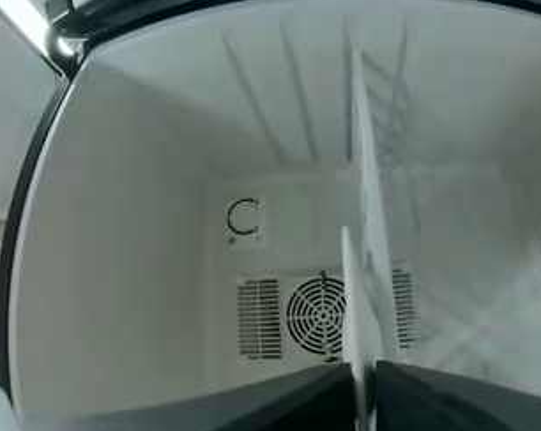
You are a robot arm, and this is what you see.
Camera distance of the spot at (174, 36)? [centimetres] I'd estimate 16.0cm.
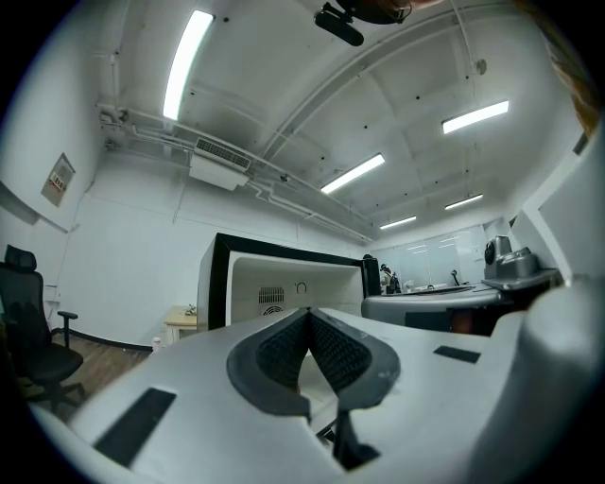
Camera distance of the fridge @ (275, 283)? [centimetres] I'd estimate 43.1cm.
